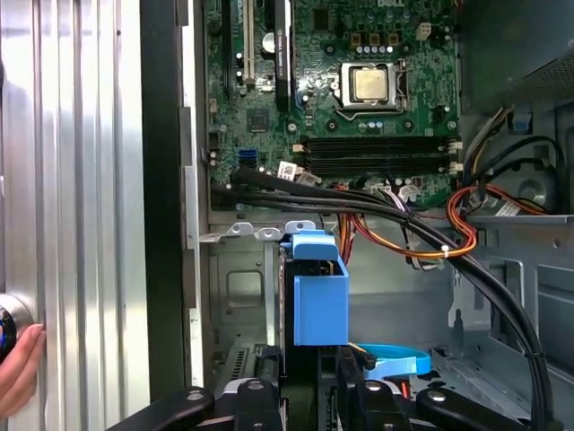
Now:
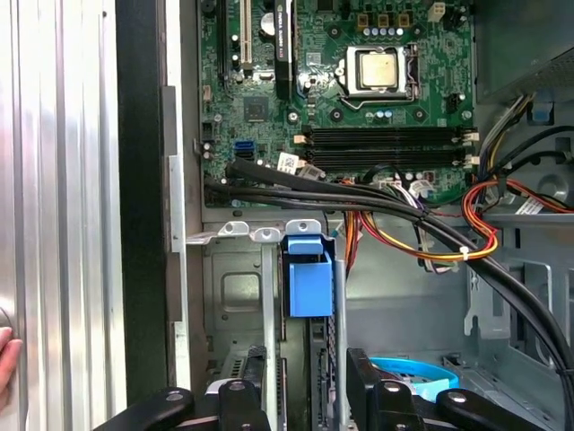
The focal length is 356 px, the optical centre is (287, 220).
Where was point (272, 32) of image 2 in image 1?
[272, 50]
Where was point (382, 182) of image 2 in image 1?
[373, 187]
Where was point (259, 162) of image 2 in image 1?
[261, 169]
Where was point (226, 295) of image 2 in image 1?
[230, 292]
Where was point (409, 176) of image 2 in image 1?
[398, 181]
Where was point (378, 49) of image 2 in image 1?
[369, 65]
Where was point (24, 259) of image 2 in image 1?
[44, 259]
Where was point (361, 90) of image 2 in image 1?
[355, 102]
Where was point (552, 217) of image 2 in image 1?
[527, 219]
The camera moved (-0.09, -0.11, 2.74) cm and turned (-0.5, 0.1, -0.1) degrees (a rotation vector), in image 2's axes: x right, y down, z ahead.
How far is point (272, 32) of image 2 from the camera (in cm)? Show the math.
Match in image 1: (272, 50)
Lens distortion: small
With the camera's turn undone = (272, 50) rotated by (0.5, -0.1, 0.1) degrees = (272, 46)
Parallax in y = 46 - 32 = 14 px
Pixels from centre = 46 - 220 = -174 px
Depth = (focal length × move down - pixels from centre × move ahead) / parallax = (356 × (-0.11) - (-174) × 2.74) / 14 = (-39.16 - (-476.76)) / 14 = 437.6 / 14 = 31.3 cm
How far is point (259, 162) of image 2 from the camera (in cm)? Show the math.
Match in image 1: (261, 169)
Lens distortion: small
With the camera's turn undone = (261, 169) rotated by (0.5, -0.1, 0.1) degrees = (260, 166)
Parallax in y = 166 - 162 = 4 px, too small to triangulate
Depth ≈ 30.3 cm
